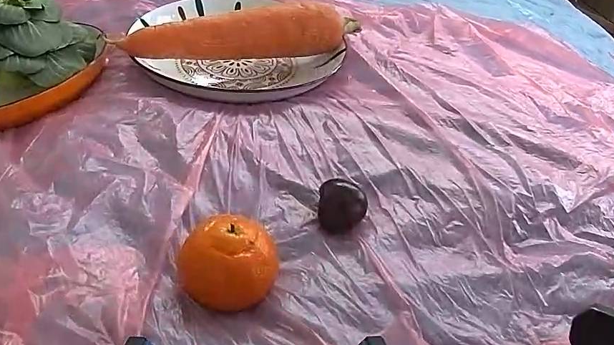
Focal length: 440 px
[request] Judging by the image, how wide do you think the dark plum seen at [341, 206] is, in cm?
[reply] 2.8 cm
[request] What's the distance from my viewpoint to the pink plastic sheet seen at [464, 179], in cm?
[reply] 25.4 cm
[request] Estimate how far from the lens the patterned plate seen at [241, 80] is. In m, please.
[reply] 0.315 m
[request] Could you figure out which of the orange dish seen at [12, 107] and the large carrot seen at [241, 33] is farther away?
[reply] The large carrot
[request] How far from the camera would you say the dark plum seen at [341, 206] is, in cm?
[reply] 22.8 cm
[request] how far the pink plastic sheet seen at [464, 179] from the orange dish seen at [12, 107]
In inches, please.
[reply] 12.3 in
